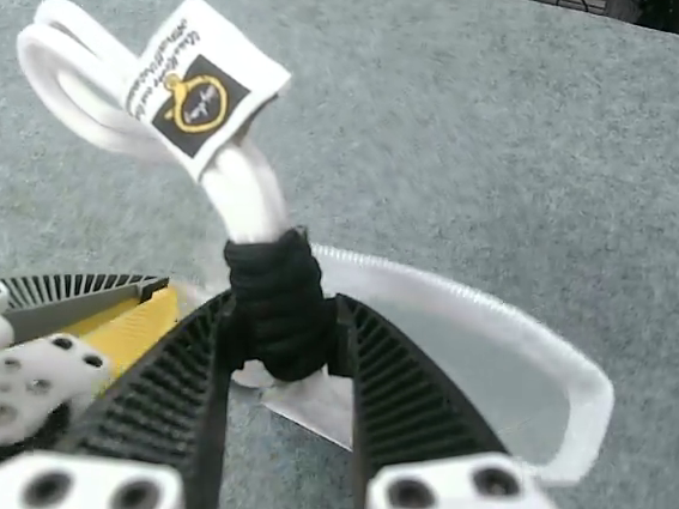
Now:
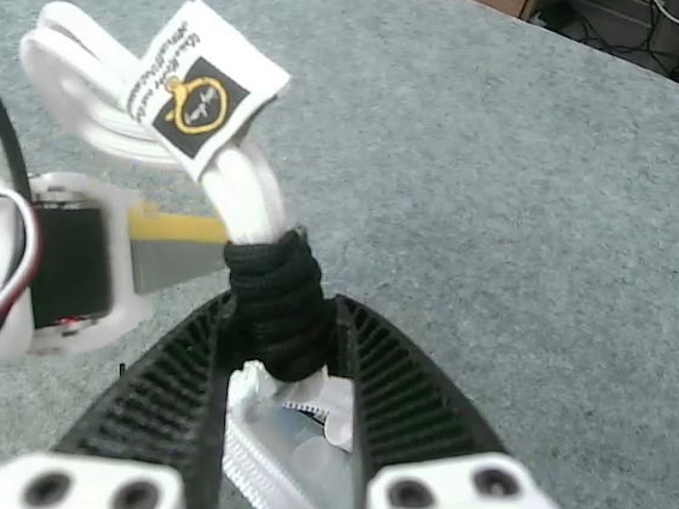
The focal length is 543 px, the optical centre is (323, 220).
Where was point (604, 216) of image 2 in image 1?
[577, 182]
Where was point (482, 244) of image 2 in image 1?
[453, 234]
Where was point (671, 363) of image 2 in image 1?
[668, 327]
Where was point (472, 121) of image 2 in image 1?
[426, 103]
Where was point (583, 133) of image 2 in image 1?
[544, 96]
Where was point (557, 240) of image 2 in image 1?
[532, 215]
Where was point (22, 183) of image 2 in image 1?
moved
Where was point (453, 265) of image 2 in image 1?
[425, 261]
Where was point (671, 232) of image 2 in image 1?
[650, 187]
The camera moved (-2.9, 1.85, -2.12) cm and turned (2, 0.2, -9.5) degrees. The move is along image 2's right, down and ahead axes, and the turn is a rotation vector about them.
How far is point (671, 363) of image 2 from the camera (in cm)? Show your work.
In image 1: (668, 327)
Lens distortion: small
With the camera's turn undone = (668, 327) rotated by (-2, -0.2, 9.5) degrees = (644, 402)
Shift in y = 402 - 363 = 39 px
Pixels from centre = 402 - 220 = 182 px
Depth = (focal length × move down - pixels from centre × move ahead) / shift = (543 × 1.85 - 182 × (-2.12)) / 39 = (1004.55 - (-385.84)) / 39 = 1390.39 / 39 = 35.7 cm
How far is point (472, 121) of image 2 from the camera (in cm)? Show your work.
In image 1: (426, 103)
Lens distortion: small
With the camera's turn undone = (426, 103) rotated by (-2, -0.2, 9.5) degrees = (440, 141)
Shift in x = 440 - 472 = -32 px
Pixels from centre = 440 - 323 = 117 px
Depth = (focal length × move right - pixels from centre × move ahead) / shift = (543 × (-2.9) - 117 × (-2.12)) / (-32) = (-1574.7 - (-248.04)) / (-32) = -1326.66 / (-32) = 41.5 cm
